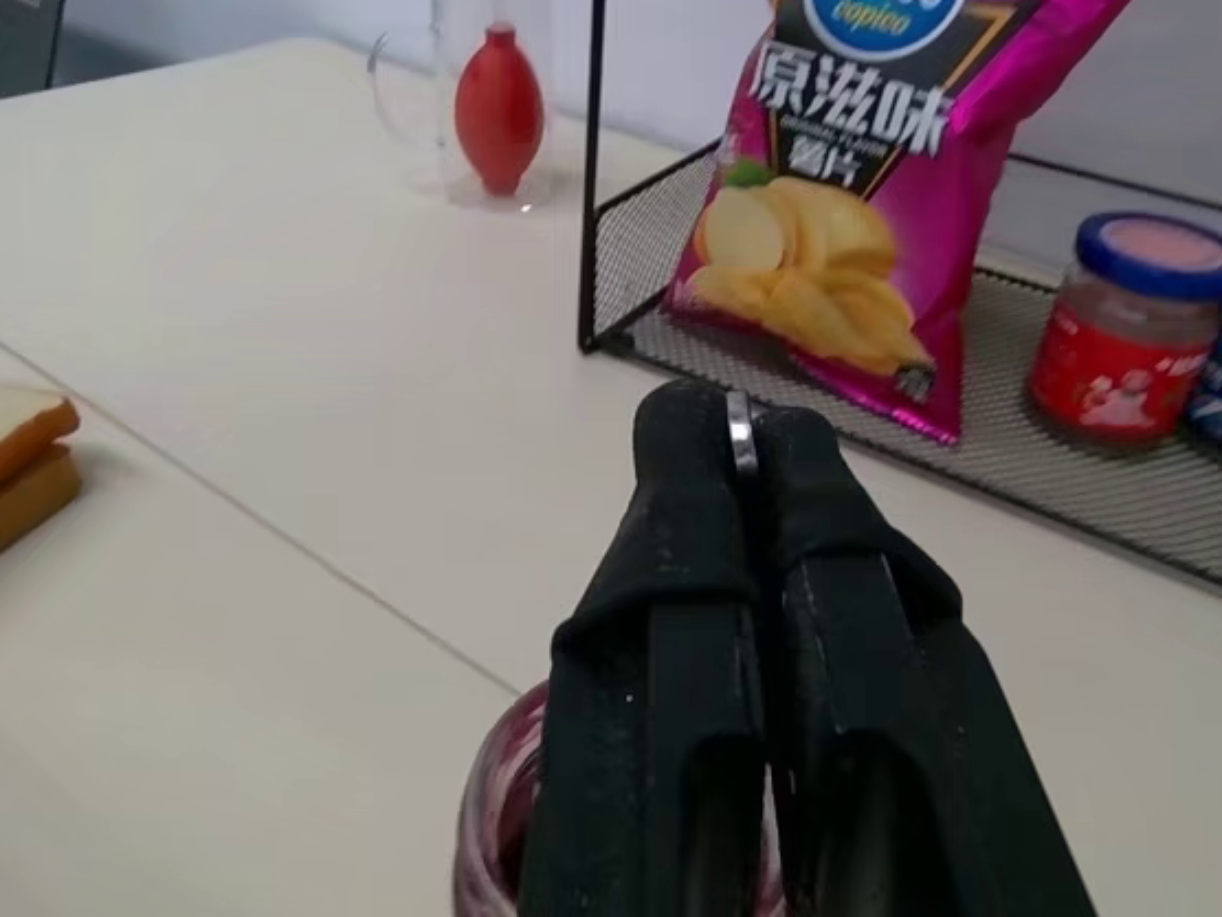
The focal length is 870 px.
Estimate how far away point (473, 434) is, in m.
0.327
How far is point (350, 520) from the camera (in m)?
0.285
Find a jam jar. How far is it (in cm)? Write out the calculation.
Pixel: (1150, 284)
Endpoints: (1094, 440), (1174, 219)
Apparent size = √((1174 - 1094)² + (440 - 219)²) = 235 px
True size ≈ 9.0 cm
Distance = focal length · true size / apparent size = 870 · 9.0 / 235 = 33.3 cm
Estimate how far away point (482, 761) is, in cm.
13.9
